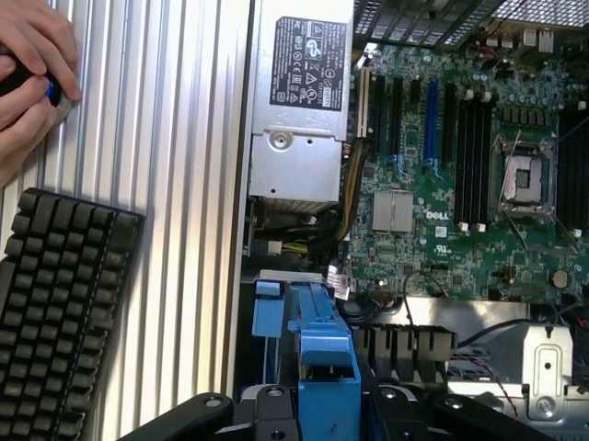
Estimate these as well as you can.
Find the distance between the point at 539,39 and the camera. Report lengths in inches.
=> 15.4in
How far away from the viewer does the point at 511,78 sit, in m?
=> 0.416m
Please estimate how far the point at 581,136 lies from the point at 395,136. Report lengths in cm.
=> 22.4cm
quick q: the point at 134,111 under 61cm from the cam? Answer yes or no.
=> yes
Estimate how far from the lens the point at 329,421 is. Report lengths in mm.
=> 102mm
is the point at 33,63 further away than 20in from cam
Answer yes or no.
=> no
